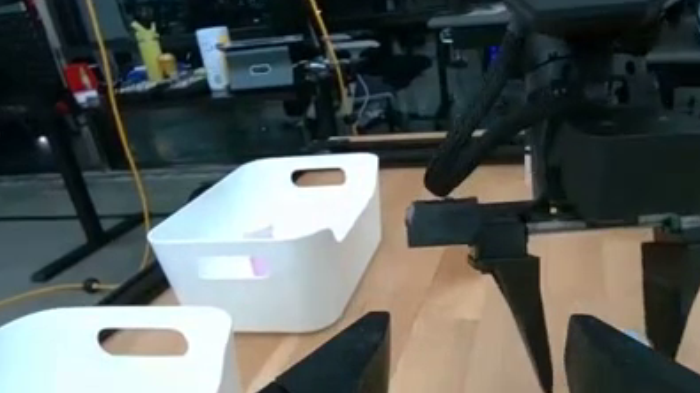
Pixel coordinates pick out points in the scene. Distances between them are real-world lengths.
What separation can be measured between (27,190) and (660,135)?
14.508 feet

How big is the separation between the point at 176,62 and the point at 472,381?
2.370 meters

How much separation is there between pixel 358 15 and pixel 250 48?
115.7cm

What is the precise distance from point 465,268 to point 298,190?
0.622 feet

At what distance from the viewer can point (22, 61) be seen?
238.4 cm

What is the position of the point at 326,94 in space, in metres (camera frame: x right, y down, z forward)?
(-0.076, -0.371, 2.182)

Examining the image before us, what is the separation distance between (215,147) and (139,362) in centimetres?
318.5

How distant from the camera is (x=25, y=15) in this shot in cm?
233.4

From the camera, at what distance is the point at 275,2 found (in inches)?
110.91

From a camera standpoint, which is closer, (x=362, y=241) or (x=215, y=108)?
(x=362, y=241)

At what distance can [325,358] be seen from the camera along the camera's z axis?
83mm

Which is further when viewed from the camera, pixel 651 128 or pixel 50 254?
pixel 50 254

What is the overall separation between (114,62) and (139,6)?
721mm

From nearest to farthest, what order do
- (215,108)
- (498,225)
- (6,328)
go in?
1. (498,225)
2. (6,328)
3. (215,108)

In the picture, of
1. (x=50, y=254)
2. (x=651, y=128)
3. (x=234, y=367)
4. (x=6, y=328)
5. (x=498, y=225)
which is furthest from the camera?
(x=50, y=254)

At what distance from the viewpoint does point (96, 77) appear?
2.454 meters

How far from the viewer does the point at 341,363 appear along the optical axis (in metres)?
0.081

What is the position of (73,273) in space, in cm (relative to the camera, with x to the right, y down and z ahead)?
(-119.4, 34.4, 266.5)

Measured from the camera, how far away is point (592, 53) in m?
0.236

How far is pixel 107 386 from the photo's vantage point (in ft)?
1.172

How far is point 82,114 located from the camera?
2392 millimetres

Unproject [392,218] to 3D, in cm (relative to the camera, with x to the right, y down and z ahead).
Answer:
(4.8, 2.5, 62.9)
